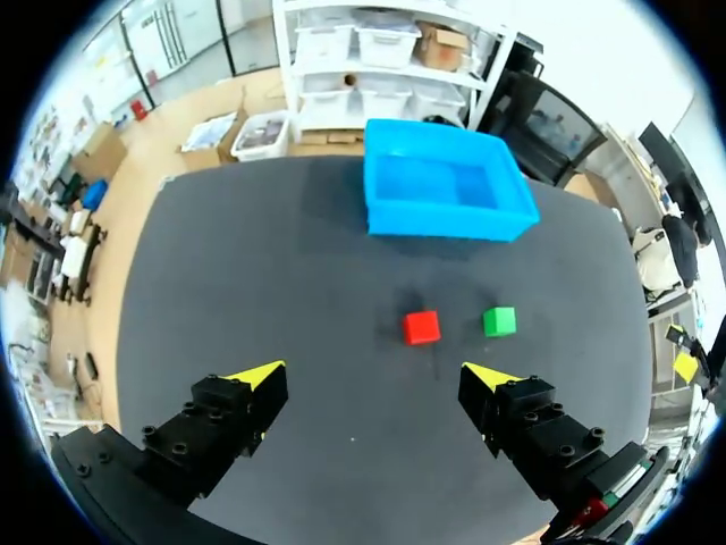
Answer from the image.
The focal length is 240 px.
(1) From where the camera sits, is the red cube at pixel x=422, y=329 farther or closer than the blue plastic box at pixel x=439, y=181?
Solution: closer
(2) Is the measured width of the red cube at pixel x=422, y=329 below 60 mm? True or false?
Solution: true
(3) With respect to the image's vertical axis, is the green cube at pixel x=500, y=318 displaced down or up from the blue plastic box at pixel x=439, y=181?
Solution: down
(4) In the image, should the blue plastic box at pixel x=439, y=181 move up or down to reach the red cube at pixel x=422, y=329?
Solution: down
